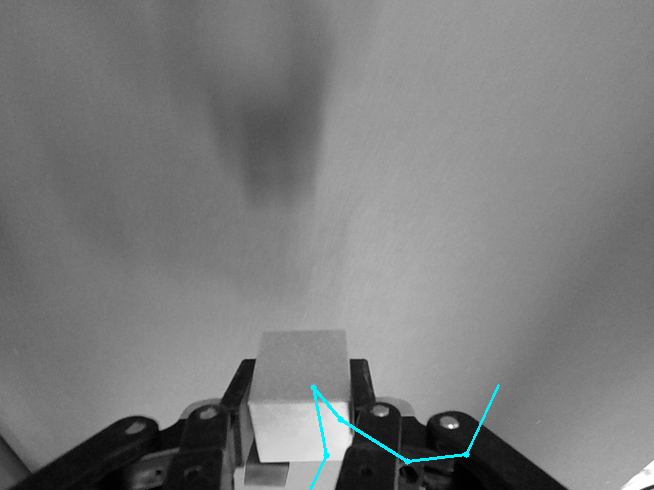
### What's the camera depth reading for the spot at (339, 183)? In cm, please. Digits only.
20.7

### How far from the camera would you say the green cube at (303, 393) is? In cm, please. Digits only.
13.1

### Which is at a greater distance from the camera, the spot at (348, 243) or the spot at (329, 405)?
spot at (348, 243)

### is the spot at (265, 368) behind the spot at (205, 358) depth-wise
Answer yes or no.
no

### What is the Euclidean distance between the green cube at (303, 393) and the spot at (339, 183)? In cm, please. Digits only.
11.3

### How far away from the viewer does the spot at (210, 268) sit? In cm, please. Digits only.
23.7

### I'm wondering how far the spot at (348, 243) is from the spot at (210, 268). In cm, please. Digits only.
8.3

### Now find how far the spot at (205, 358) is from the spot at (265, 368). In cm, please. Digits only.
16.3

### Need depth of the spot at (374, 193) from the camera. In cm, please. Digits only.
21.1

